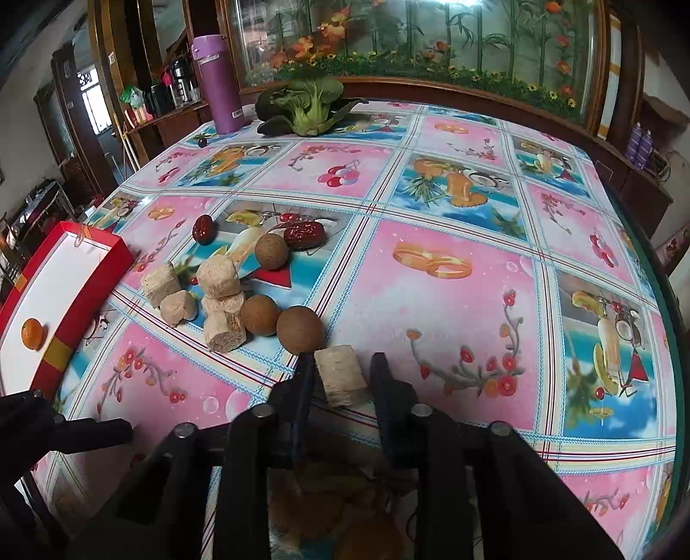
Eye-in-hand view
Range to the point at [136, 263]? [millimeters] Approximately 195 millimeters.
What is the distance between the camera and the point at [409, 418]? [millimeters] Depth: 75 millimeters.
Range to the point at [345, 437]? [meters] 0.107 meters or so.
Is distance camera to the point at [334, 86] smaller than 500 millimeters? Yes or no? Yes
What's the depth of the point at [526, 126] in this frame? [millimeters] That's 753 millimeters.
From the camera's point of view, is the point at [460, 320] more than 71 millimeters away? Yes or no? Yes
